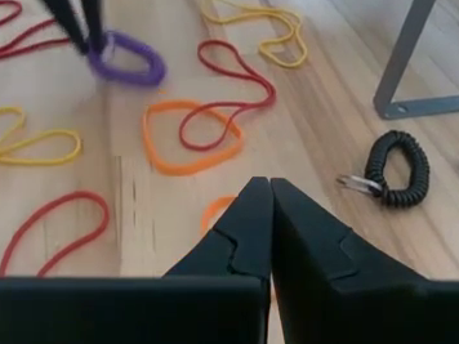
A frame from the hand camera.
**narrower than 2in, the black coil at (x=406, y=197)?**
yes

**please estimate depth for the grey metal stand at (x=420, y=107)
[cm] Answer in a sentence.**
Relative to the camera, the grey metal stand at (x=420, y=107) sits at a depth of 29.2cm.

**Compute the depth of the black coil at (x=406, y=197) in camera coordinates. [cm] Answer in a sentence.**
From the lens, the black coil at (x=406, y=197) is about 22.2cm away.

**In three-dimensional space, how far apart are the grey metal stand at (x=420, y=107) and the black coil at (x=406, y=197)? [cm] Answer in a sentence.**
The vector from the grey metal stand at (x=420, y=107) to the black coil at (x=406, y=197) has a length of 9.4cm.

